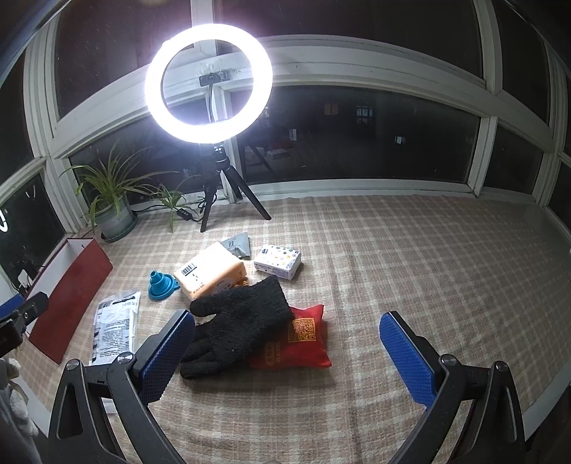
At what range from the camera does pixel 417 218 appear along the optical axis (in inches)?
19.96

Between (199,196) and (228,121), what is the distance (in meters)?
0.323

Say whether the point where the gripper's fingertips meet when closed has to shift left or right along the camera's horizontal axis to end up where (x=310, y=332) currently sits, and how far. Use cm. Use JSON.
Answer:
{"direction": "right", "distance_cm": 2.9}

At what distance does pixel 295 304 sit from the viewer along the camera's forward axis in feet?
1.149

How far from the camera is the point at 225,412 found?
0.221 m

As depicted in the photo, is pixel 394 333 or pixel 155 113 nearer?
pixel 394 333

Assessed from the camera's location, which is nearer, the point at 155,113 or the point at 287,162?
the point at 155,113

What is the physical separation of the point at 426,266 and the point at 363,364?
24.8 centimetres

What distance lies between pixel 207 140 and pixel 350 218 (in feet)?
1.226

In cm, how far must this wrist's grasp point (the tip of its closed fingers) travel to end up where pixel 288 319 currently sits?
13.4

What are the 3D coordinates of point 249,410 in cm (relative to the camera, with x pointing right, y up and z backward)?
(-4.8, -21.0, -22.5)

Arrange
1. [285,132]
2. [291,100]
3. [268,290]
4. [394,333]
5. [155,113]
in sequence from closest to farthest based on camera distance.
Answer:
[394,333] < [268,290] < [155,113] < [291,100] < [285,132]

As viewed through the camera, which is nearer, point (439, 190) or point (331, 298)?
point (331, 298)

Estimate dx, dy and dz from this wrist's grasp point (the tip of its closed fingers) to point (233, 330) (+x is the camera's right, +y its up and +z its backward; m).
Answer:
(-0.072, -0.076, -0.150)

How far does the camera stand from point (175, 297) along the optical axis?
372 mm

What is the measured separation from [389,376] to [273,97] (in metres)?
0.635

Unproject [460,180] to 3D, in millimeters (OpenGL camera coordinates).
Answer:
(675, 261, -628)

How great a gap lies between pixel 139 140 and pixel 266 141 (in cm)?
39.6

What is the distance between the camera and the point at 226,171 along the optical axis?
1.499 ft

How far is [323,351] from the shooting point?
257 millimetres

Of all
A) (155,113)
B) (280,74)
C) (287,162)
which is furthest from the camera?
(287,162)

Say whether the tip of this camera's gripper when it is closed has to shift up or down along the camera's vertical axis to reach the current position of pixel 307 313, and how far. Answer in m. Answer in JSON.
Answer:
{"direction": "down", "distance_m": 0.054}

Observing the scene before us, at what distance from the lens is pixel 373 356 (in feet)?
0.884

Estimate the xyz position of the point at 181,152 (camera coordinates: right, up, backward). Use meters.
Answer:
(-0.304, 0.278, -0.548)

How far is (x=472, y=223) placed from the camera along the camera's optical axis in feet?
1.571

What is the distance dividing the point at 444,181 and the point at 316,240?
0.588 m

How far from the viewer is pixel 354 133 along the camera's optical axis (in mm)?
545
